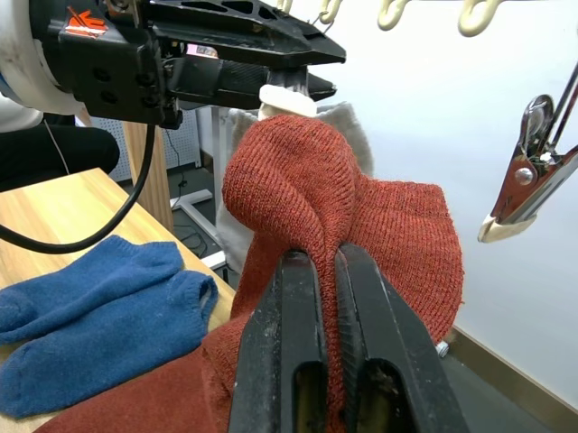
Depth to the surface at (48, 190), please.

Approximately 48.3 centimetres

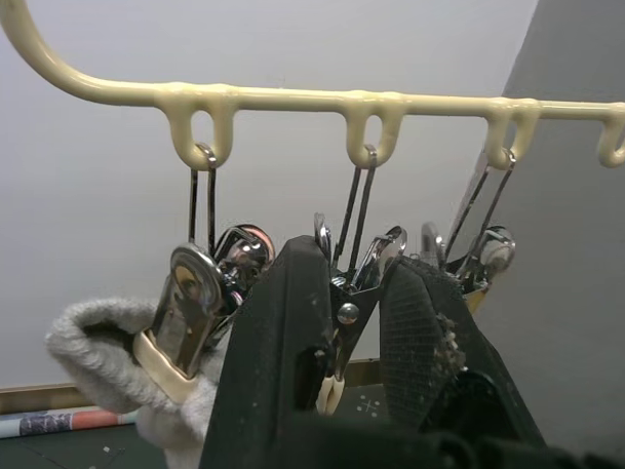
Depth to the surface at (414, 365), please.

Approximately 7.3 centimetres

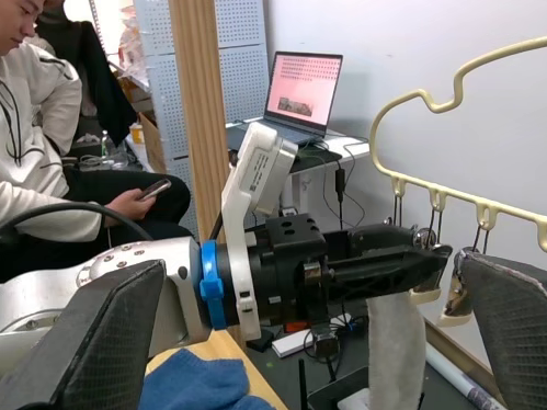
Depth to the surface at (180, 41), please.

Approximately 47.0 centimetres

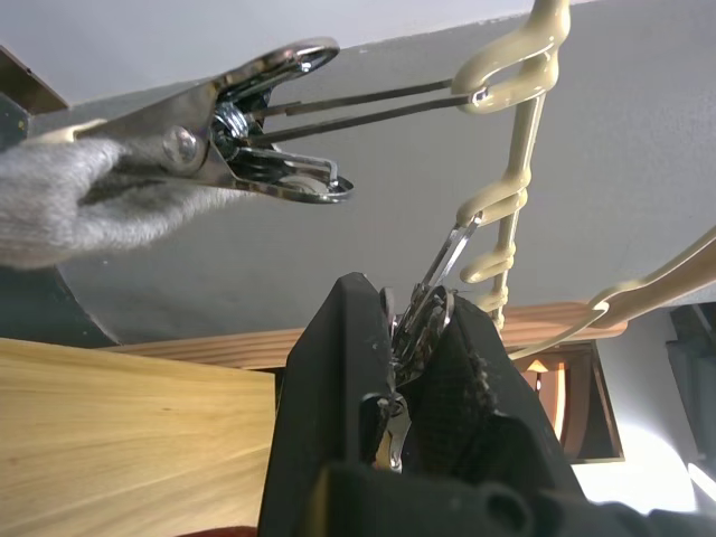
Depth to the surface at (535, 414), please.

Approximately 6.4 centimetres

